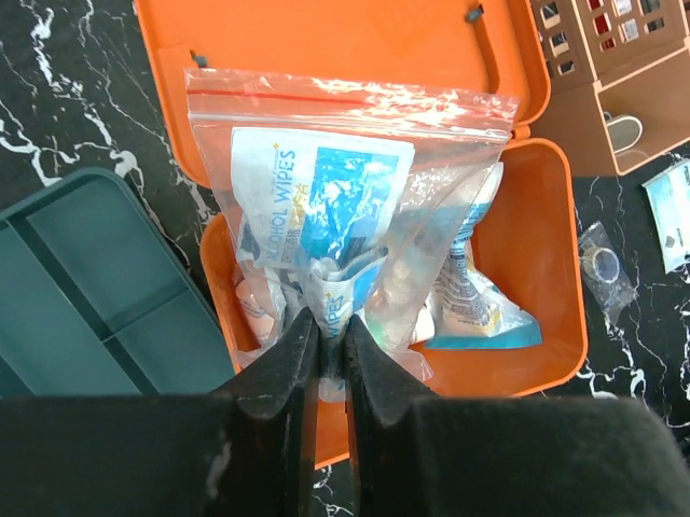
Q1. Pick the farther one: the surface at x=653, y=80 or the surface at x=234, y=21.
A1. the surface at x=653, y=80

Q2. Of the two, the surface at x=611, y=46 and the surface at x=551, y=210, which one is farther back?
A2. the surface at x=611, y=46

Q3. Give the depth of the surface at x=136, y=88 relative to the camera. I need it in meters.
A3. 0.303 metres

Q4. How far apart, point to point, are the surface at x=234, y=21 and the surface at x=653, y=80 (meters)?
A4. 0.320 metres

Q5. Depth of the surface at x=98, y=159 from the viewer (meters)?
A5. 0.305 metres

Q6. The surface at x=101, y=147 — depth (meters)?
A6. 0.304 metres

